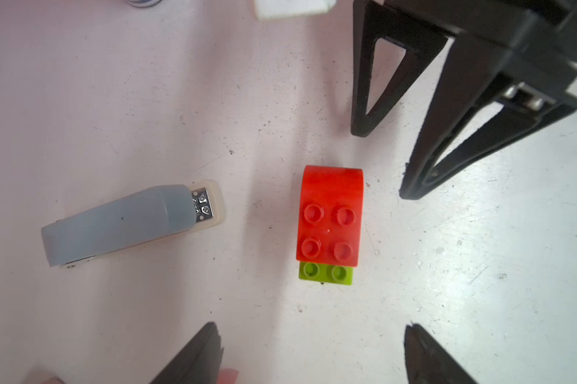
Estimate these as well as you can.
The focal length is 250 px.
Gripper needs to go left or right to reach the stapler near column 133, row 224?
Left.
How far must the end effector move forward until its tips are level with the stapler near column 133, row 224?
8.9 cm.
